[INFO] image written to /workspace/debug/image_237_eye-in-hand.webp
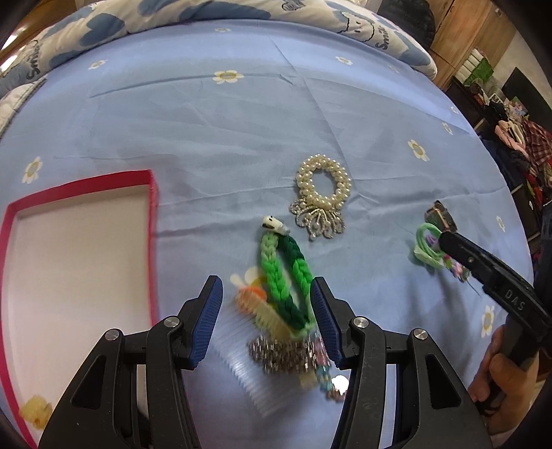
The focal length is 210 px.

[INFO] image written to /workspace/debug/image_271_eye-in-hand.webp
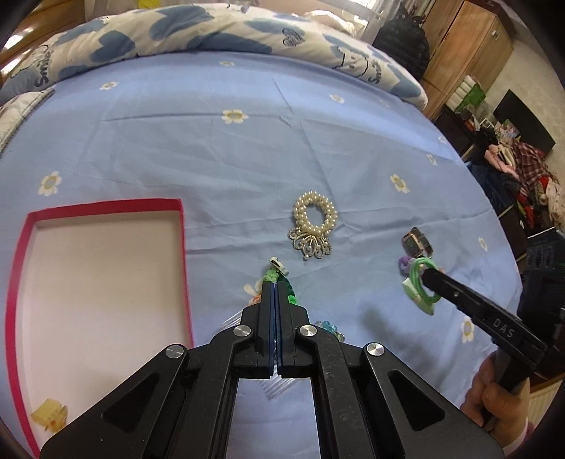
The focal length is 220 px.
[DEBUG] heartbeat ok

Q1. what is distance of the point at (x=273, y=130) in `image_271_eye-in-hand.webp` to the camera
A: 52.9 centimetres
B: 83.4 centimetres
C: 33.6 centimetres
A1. C: 33.6 centimetres

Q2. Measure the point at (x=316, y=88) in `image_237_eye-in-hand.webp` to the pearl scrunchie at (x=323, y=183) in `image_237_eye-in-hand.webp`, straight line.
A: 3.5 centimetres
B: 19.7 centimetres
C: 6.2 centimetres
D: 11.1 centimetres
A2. B: 19.7 centimetres

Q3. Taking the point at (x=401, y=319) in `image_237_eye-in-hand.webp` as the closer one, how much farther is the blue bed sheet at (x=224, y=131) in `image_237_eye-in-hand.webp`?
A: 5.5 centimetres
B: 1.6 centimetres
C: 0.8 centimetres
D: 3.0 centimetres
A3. A: 5.5 centimetres

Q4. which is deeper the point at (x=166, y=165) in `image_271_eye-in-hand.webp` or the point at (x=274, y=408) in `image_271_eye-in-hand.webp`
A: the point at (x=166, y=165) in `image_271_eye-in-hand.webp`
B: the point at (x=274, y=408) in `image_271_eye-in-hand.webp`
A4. A: the point at (x=166, y=165) in `image_271_eye-in-hand.webp`

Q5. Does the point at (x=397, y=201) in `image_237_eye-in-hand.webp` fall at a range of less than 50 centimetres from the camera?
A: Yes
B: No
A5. A: Yes

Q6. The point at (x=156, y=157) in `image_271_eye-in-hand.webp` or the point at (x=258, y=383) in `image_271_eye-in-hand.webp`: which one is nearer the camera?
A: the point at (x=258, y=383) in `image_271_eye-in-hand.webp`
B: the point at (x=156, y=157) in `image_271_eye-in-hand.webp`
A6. A: the point at (x=258, y=383) in `image_271_eye-in-hand.webp`

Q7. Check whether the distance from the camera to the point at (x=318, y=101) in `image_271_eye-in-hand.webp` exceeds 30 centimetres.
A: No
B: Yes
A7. B: Yes

